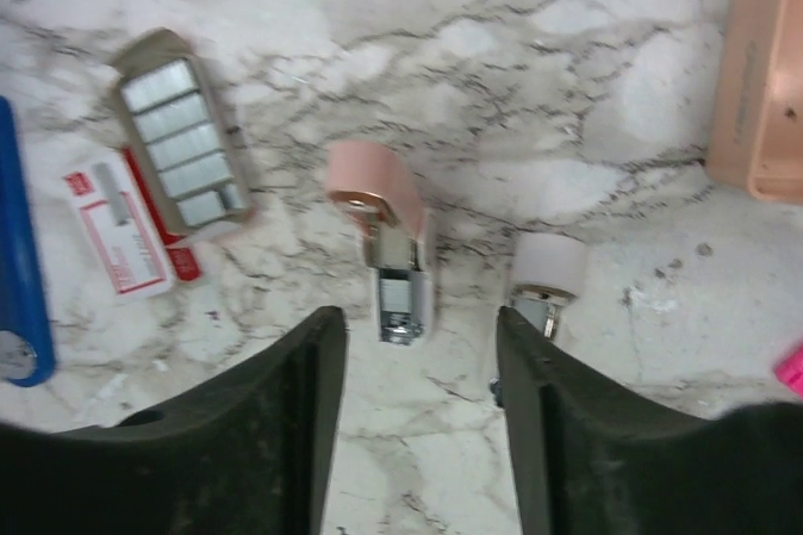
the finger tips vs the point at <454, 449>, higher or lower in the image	higher
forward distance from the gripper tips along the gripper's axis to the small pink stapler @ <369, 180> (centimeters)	3.2
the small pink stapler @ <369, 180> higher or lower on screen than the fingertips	higher
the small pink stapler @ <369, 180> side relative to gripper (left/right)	left
